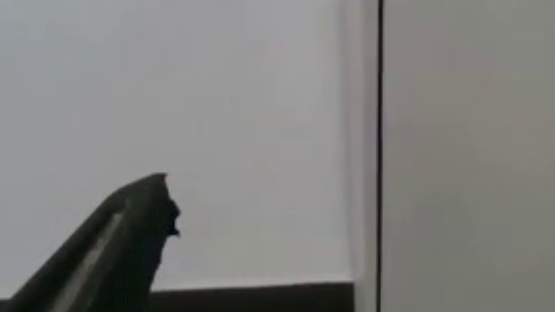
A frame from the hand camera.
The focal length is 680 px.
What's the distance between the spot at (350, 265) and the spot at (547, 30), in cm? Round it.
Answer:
47 centimetres
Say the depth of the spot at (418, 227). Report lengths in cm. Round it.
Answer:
44 centimetres
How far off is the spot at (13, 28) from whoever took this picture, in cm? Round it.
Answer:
65 centimetres
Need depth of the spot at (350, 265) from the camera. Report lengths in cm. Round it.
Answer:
79 centimetres
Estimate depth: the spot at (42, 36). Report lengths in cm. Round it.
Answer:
65 centimetres
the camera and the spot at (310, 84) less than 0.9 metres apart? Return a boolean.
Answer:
True
